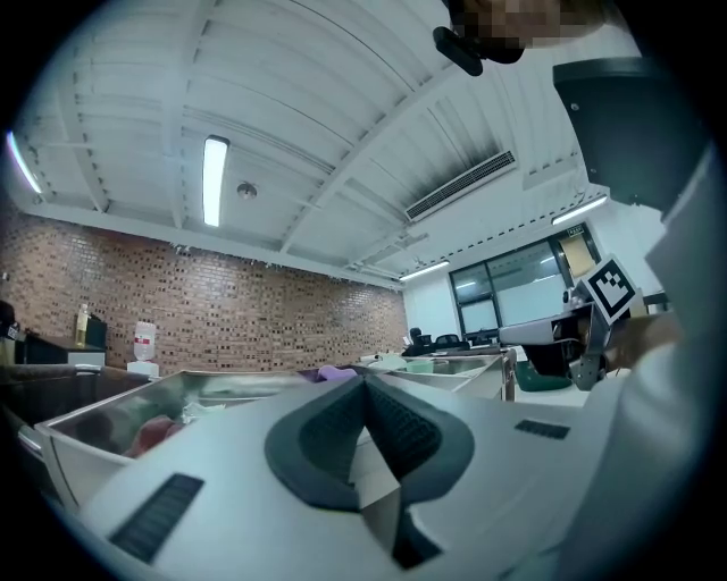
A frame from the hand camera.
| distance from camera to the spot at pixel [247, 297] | 266.7 cm |
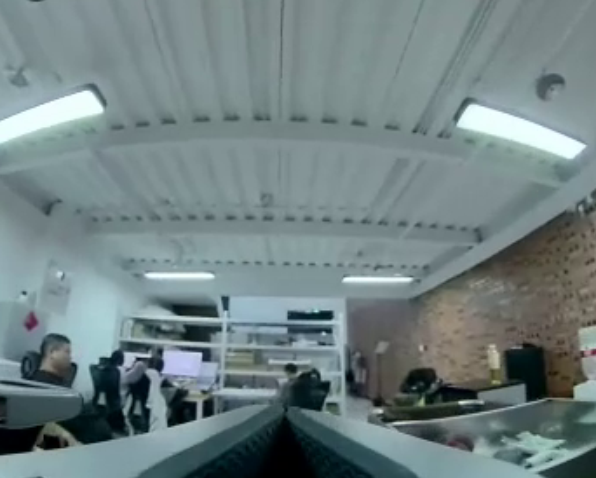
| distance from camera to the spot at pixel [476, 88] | 196.5 cm |
